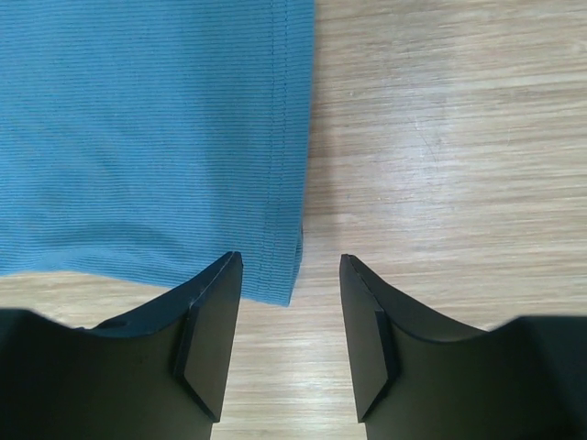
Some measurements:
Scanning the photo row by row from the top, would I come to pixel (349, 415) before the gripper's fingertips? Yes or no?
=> No
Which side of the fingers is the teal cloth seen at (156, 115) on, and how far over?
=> Left 0.059 m
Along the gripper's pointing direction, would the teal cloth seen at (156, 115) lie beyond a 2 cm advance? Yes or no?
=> Yes
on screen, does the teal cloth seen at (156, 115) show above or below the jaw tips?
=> Above
